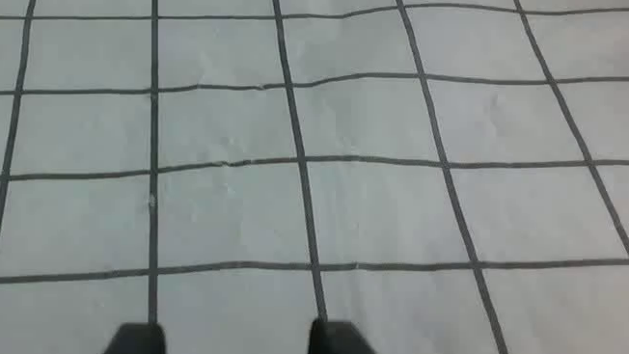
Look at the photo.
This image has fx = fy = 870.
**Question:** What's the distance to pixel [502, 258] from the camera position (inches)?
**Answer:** 10.9 in

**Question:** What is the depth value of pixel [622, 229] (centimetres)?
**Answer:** 29.1 cm

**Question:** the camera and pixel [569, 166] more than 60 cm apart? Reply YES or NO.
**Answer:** NO

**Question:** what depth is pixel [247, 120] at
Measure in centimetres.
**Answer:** 30.7 cm

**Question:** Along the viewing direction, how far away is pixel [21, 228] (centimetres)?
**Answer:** 26.4 cm

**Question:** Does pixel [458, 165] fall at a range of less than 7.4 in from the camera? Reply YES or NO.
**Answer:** NO

